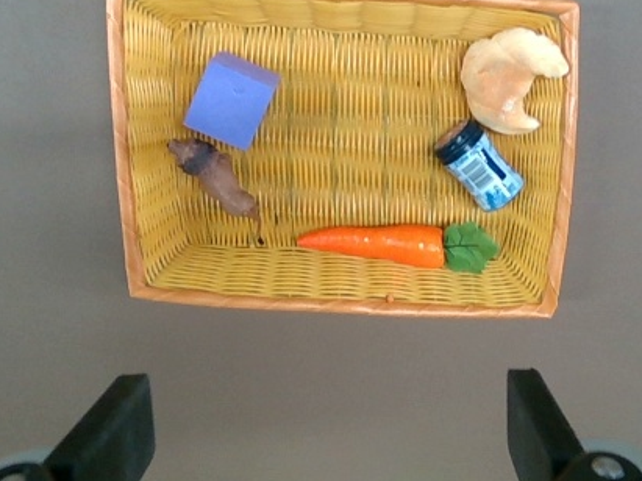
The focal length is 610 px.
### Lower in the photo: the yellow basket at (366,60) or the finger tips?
The finger tips

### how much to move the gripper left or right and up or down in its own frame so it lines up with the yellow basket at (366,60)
Right by 0.4 inches; up by 4.2 inches

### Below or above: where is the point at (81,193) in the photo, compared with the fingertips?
Above

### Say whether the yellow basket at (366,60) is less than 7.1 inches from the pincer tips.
No

